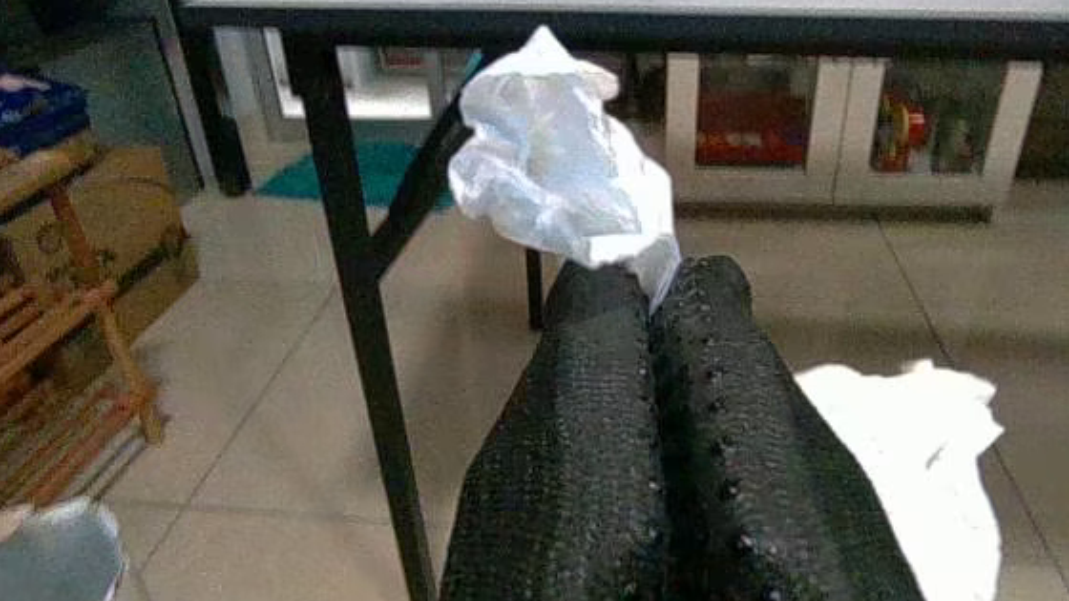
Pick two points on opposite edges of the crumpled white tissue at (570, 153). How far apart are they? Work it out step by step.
True size: about 3.0 cm
Opposite edges: (461, 102), (673, 202)
Apparent size = sqrt((673 - 461)^2 + (202 - 102)^2) = 234 px
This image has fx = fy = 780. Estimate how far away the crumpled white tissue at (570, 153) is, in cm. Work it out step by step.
Depth = focal length * true size / apparent size = 780 * 3.0 / 234 = 10.0 cm
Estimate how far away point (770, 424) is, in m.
0.064
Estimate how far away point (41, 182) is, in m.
0.904
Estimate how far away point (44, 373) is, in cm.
113.0
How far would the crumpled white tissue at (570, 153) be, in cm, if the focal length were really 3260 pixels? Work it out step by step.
Depth = focal length * true size / apparent size = 3260 * 3.0 / 234 = 41.8 cm
